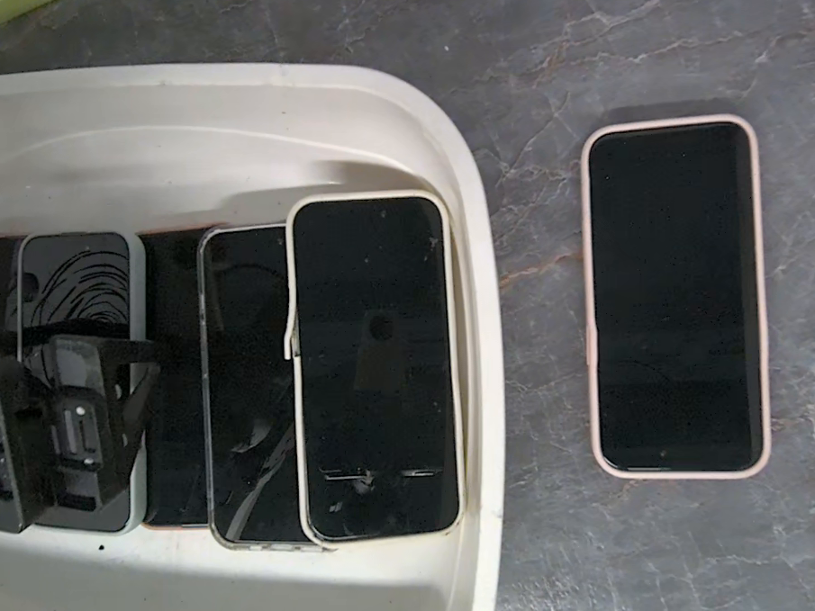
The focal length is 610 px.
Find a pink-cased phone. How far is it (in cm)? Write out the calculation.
Position in the image: (674, 293)
Endpoints: (586, 302), (762, 295)
Apparent size = √((762 - 586)² + (302 - 295)²) = 176 px
True size ≈ 7.7 cm
Distance = focal length · true size / apparent size = 610 · 7.7 / 176 = 26.7 cm
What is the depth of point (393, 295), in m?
0.280
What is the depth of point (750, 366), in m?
0.270
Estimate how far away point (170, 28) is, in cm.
34.2
